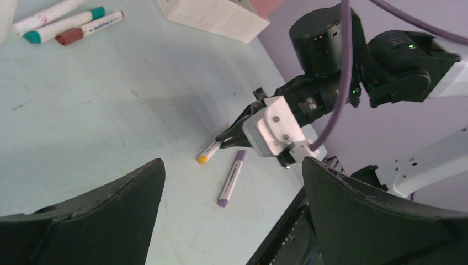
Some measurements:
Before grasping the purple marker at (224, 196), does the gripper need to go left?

yes

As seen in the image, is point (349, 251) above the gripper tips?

no

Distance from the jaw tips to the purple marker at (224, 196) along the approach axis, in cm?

6.1

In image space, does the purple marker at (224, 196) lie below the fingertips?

yes

